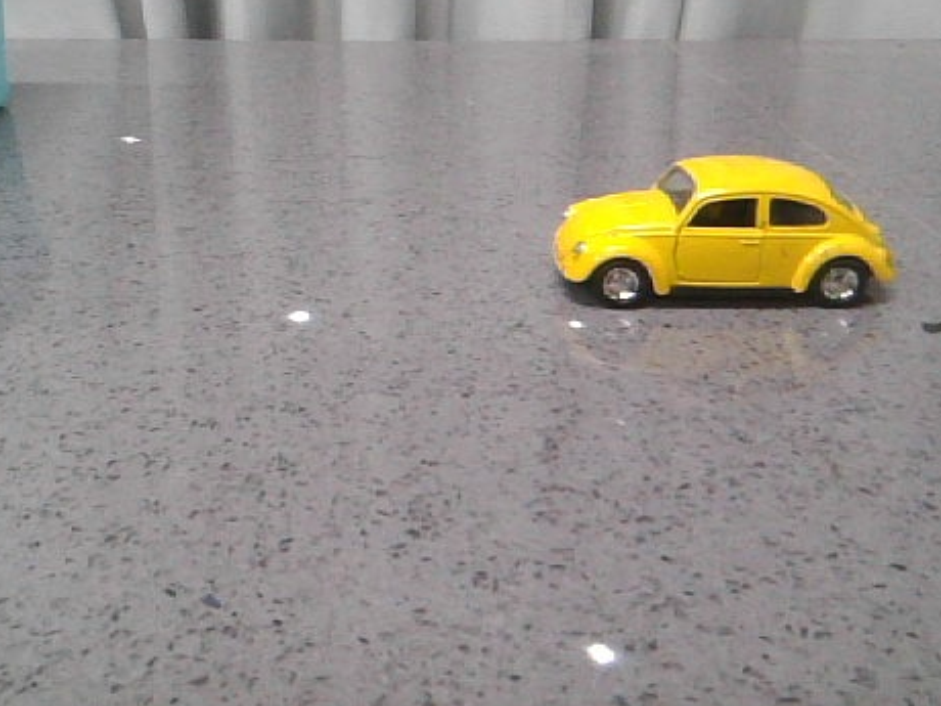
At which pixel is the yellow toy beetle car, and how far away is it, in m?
(739, 222), 0.313 m
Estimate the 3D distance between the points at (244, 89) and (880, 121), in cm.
50.8
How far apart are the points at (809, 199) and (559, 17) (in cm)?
46.4
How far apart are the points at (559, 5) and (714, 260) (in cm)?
47.3
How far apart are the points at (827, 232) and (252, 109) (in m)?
0.549
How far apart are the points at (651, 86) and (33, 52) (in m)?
0.466
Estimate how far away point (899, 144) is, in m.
0.800
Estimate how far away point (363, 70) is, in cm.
76.3
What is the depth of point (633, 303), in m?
0.318
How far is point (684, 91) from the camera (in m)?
0.766
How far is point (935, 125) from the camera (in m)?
0.786
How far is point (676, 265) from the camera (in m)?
0.315
